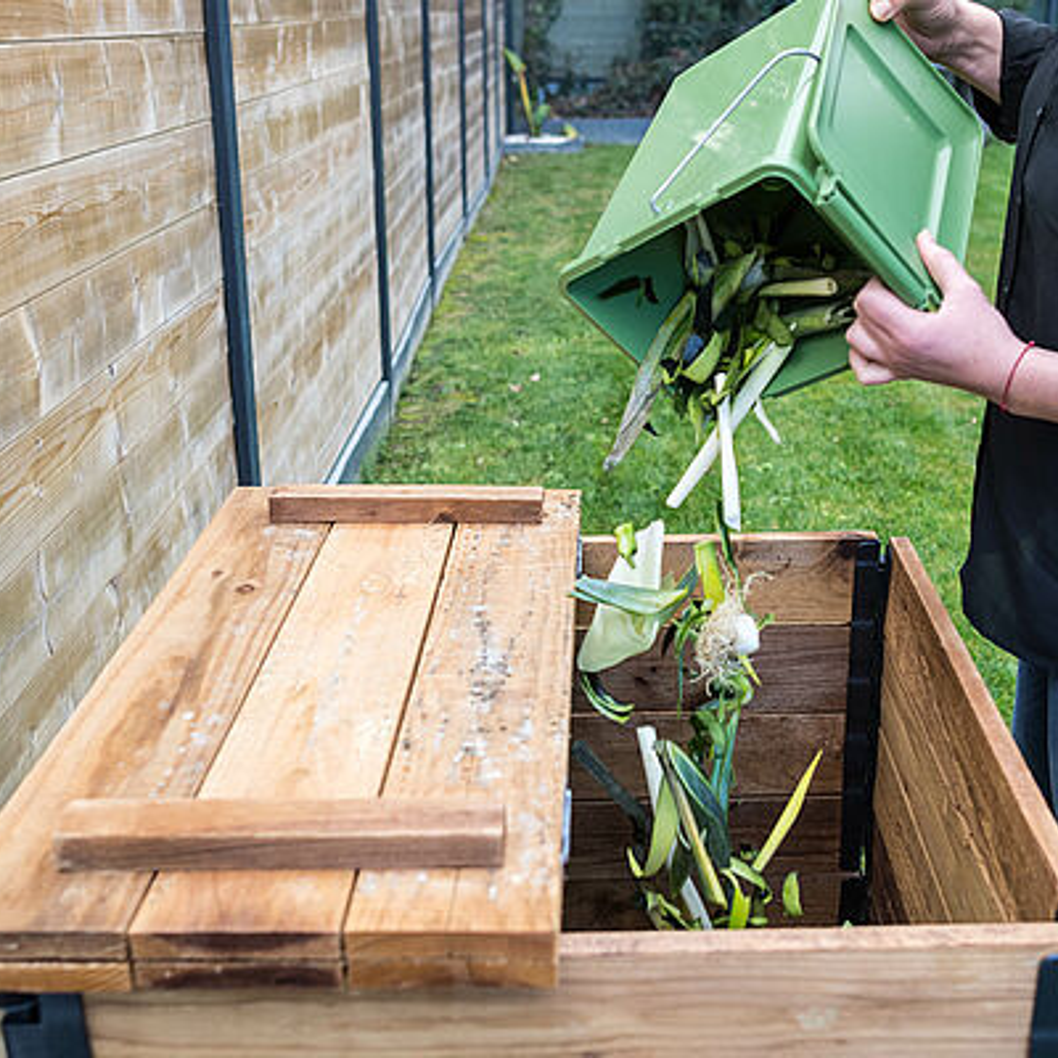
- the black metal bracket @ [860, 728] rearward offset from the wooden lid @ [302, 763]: 75cm
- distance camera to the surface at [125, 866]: 145cm
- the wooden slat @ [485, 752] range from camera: 160cm
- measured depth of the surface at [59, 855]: 144cm
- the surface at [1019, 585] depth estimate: 185cm
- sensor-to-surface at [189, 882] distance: 144cm
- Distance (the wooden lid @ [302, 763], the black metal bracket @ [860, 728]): 92cm
